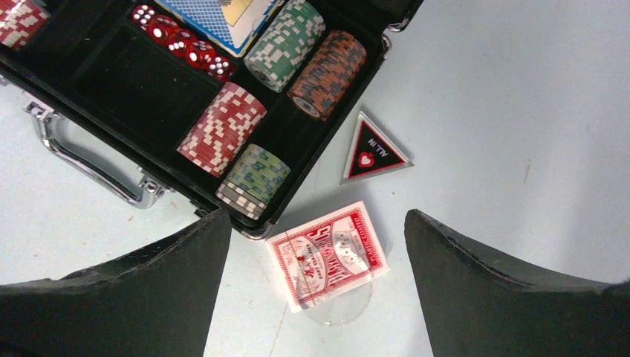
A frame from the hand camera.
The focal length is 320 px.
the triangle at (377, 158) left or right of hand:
right
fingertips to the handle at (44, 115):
0.24 metres
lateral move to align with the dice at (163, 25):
left: 0.13 metres
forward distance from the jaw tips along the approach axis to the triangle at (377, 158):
0.12 metres
